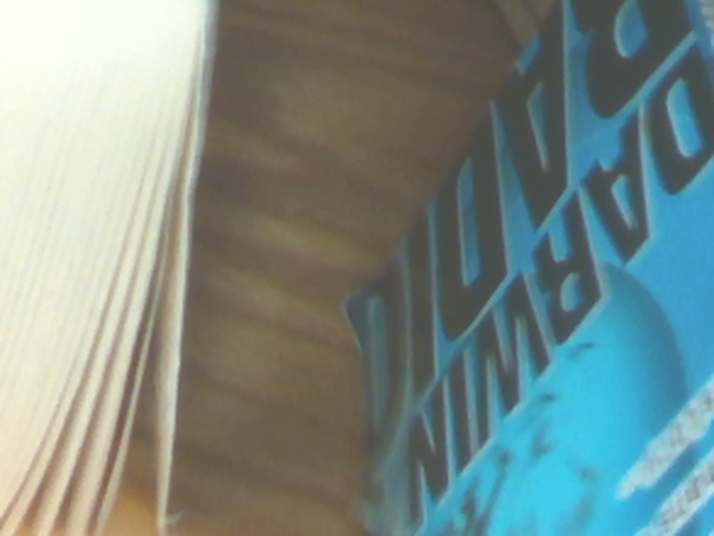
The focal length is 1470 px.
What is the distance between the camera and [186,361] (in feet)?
0.840

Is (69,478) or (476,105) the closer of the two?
(69,478)

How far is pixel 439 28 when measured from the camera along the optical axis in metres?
0.355

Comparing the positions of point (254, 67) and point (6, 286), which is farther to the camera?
point (254, 67)

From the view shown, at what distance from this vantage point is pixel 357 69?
33.1 centimetres

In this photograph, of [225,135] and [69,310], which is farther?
[225,135]

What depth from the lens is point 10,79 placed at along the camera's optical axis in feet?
0.534

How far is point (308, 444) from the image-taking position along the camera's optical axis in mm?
253

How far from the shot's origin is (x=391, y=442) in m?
0.243

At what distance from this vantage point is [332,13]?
34.3 cm

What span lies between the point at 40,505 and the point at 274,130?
0.370 ft

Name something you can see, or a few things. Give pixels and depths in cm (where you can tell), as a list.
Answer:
- blue book (688,378)
- black-spined paperback (30,232): 17.9 cm

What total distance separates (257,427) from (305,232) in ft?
0.166

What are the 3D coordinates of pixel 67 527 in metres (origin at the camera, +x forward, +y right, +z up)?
(0.224, -0.043, -0.039)

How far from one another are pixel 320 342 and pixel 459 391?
55 millimetres

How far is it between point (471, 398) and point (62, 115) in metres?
0.078

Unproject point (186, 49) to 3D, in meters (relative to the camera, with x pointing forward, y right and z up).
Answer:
(0.163, -0.019, 0.024)

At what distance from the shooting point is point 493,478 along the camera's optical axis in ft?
0.658
